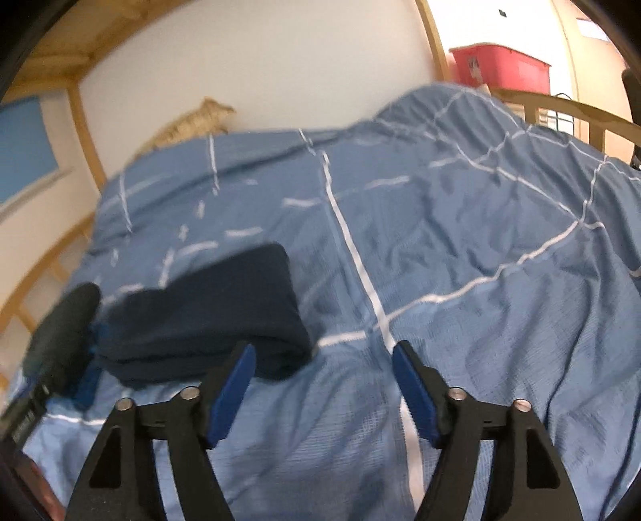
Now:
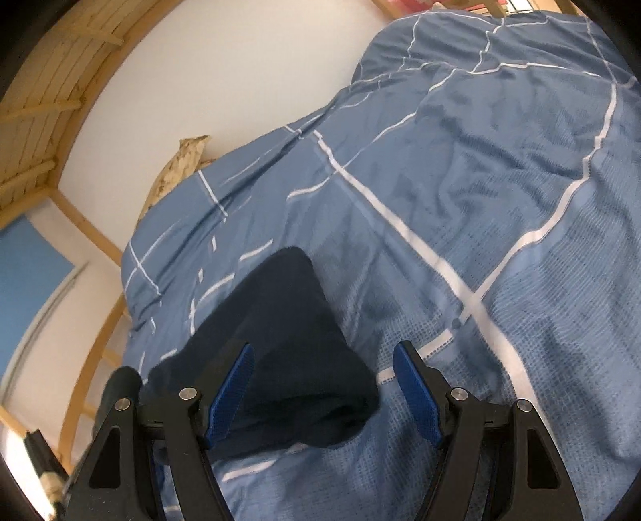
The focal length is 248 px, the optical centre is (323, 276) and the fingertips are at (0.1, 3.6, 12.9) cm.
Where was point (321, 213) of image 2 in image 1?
[304, 226]
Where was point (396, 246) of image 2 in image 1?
[349, 273]
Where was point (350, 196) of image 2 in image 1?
[330, 223]
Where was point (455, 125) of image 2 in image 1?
[430, 205]
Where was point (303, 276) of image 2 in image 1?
[280, 267]
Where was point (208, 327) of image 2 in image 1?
[186, 283]
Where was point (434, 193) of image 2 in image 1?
[389, 248]
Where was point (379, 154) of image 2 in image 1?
[365, 200]
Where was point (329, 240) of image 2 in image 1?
[304, 249]
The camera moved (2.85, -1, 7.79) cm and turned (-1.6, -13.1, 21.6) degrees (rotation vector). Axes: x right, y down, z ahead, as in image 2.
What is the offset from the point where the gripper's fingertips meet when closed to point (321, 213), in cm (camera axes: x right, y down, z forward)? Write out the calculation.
In image 1: (304, 226)
Lens distortion: small
Corrected for the turn = (304, 226) rotated by (1.6, 13.1, -21.6) degrees = (341, 219)
Parallax in x = 341 - 321 = 20 px
Pixels from centre = 341 - 323 = 18 px
Depth = (focal length * move right - pixels from centre * move ahead) / parallax = (248 * 2.85 - 18 * 7.79) / 20 = (706.8 - 140.22) / 20 = 566.58 / 20 = 28.3 cm
Right of the camera ~ -0.3 cm
Down from the camera ~ -7.4 cm
From the fingertips = (right, down, depth) - fingertips = (-0.3, -7.4, 28.3) - (0.1, 3.6, 12.9) = (-0.4, -11.0, 15.4) cm
Between the fingers? no
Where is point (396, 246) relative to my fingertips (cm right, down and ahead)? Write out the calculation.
In image 1: (349, 273)
Lens distortion: small
Corrected for the turn = (349, 273) rotated by (1.6, 13.1, -21.6) degrees = (403, 245)
Parallax in x = 403 - 396 = 7 px, too small to triangulate
Estimated depth ~ 17.9 cm
Right of the camera = (x - centre x) * depth / focal length = (396 - 323) * 17.9 / 248 = 5.3 cm
Down from the camera = (y - centre y) * depth / focal length = (246 - 276) * 17.9 / 248 = -2.2 cm
From the fingertips = (right, down, depth) - fingertips = (5.3, -2.2, 17.9) - (0.1, 3.6, 12.9) = (5.2, -5.8, 5.0) cm
Between the fingers? no
